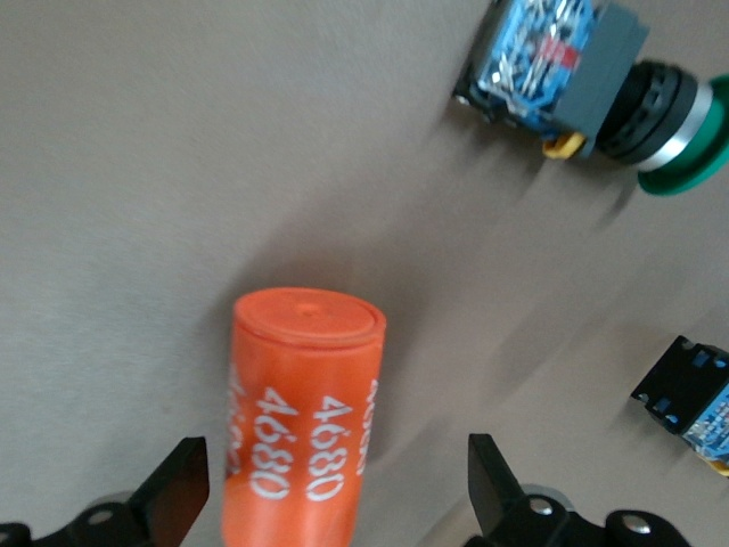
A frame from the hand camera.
> Range to the spot at pixel (269, 179) in cm? Just the number.
14.4
> Where along the depth axis is the spot at pixel (82, 266), counting from the camera in cm? Just the number.
14.4
> What's the depth of the spot at pixel (681, 348) in this frame in cm? Just the number.
17.3
> Next, the distance between the spot at pixel (681, 348) and the spot at pixel (269, 179). I need it in cm. Just the number.
17.0
